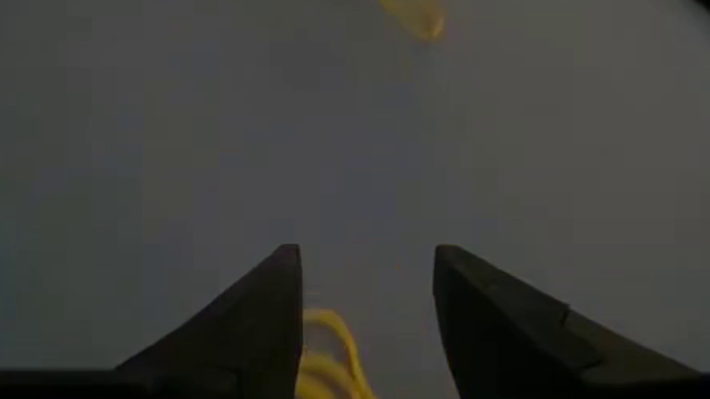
Please tell me the depth of pixel (633, 76) as seen from the camera.
a) 80 cm b) 20 cm c) 51 cm d) 32 cm
d
Calculate the distance from pixel (480, 144) to pixel (694, 5).
a) 13 cm b) 27 cm c) 54 cm
b
I'd like the distance from the camera to pixel (587, 130).
a) 28 cm b) 57 cm
a
How far from pixel (633, 76) is pixel (506, 368)?
a) 75 cm b) 47 cm c) 30 cm d) 118 cm
c
Between pixel (480, 144) and pixel (506, 368), which is nearer the lens?
a) pixel (506, 368) b) pixel (480, 144)
a
How far into the scene is pixel (694, 5), counting from the camera?
a) 39 cm b) 67 cm
a
